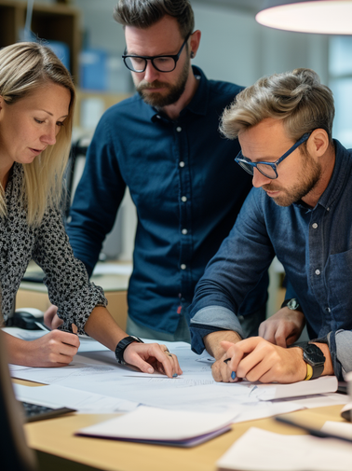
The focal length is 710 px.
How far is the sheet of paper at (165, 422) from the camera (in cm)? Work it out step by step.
Edges: (76, 433), (235, 413)
Real size: about 25.9 cm
Size in the image = sqrt((235 - 76)^2 + (433 - 413)^2) = 160 px
Depth = focal length * real size / size in the image = 710 * 25.9 / 160 = 114.9 cm
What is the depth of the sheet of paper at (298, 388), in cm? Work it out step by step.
Edges: (257, 396), (338, 382)
Real size: about 16.2 cm
Size in the image = sqrt((338 - 257)^2 + (396 - 382)^2) = 82 px
Depth = focal length * real size / size in the image = 710 * 16.2 / 82 = 140.3 cm
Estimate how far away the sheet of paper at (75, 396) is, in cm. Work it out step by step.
Edges: (14, 388), (135, 408)
Real size: about 22.6 cm
Size in the image = sqrt((135 - 14)^2 + (408 - 388)^2) = 123 px
Depth = focal length * real size / size in the image = 710 * 22.6 / 123 = 130.5 cm
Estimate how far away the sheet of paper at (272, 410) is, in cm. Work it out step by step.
Edges: (234, 419), (303, 407)
Real size: about 12.5 cm
Size in the image = sqrt((303 - 234)^2 + (419 - 407)^2) = 70 px
Depth = focal length * real size / size in the image = 710 * 12.5 / 70 = 126.8 cm
